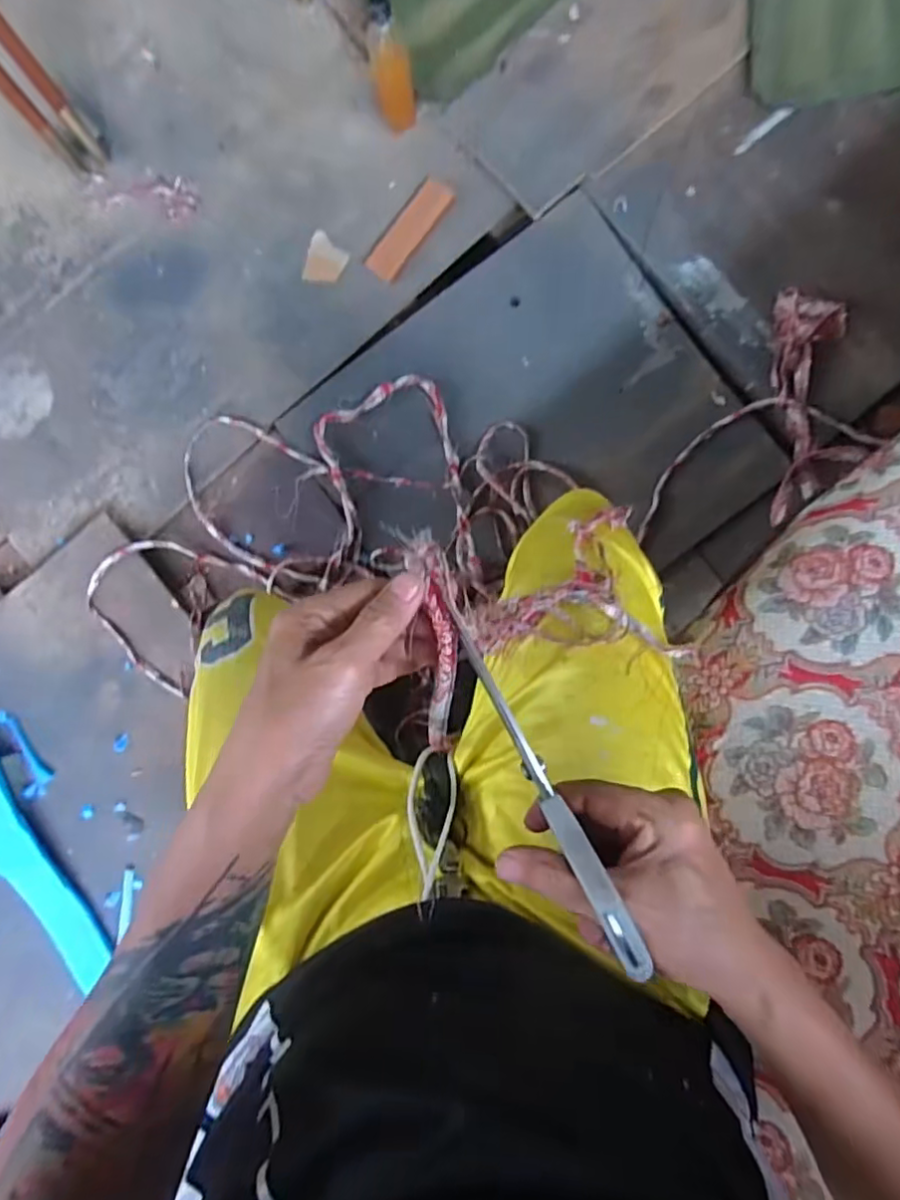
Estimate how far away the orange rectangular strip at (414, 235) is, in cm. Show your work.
Opposite edges: (446, 183), (375, 276)
Real span parallel to the image plane ~ 19.0 cm
Apparent span = sqrt((446 - 375)**2 + (276 - 183)**2) = 117 px
Focal length ~ 600 px
Depth = focal length * real span / apparent span = 600 * 19.0 / 117 = 97.4 cm
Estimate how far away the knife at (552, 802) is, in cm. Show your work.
Opposite edges: (450, 607), (648, 981)
Real span parallel to the image plane ~ 22.7 cm
Apparent span = sqrt((648 - 450)**2 + (981 - 607)**2) = 423 px
Depth = focal length * real span / apparent span = 600 * 22.7 / 423 = 32.2 cm
